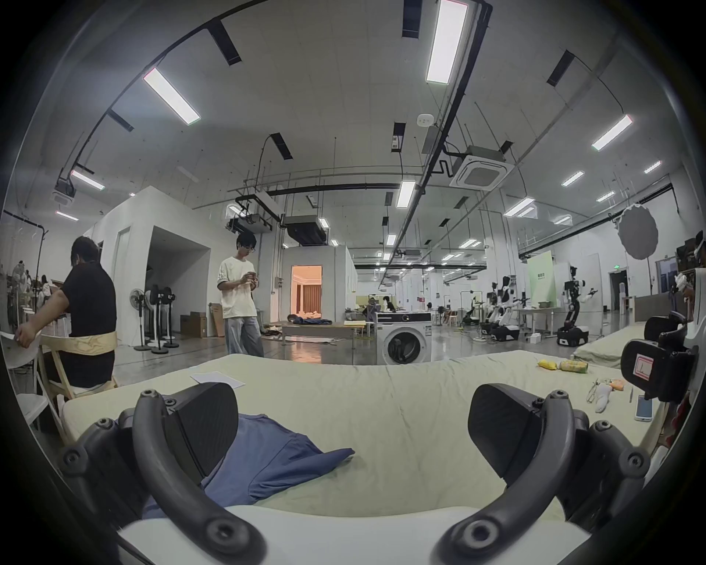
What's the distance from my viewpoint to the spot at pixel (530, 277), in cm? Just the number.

451.0

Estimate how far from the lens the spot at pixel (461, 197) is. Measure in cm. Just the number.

756.9

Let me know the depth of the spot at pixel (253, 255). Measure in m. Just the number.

6.620

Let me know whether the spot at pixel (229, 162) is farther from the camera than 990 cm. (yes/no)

no

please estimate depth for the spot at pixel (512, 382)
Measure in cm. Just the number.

63.8

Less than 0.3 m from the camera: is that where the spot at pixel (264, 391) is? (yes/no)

no

